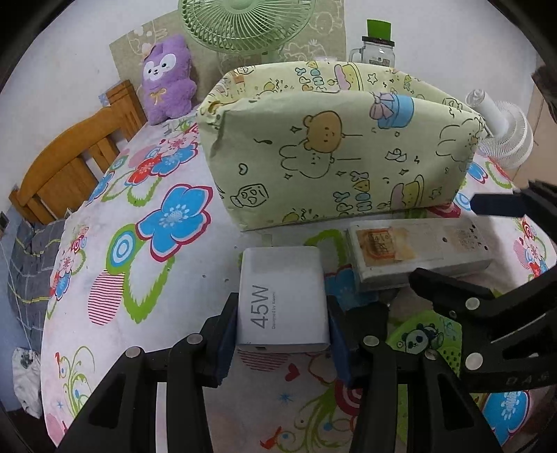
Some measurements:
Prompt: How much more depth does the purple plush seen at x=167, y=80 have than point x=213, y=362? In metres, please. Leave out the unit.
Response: 0.240

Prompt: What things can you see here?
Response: A 45W charger, fabric bin, purple plush, fans, chair, bottle, whiteboard eraser-like block, flowered tablecloth and black gripper.

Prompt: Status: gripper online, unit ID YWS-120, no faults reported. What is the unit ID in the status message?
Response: YWS-120

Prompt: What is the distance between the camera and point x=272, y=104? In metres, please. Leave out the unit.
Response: 0.081

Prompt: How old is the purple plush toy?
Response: The photo can't tell me that.

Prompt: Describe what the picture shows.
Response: A black gripper holds a white block over a table with a flowered cloth, with a cartoon-print bin, a purple plush toy and fans behind it.

